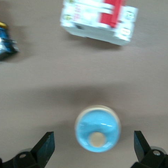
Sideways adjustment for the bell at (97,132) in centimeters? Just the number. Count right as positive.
0.4

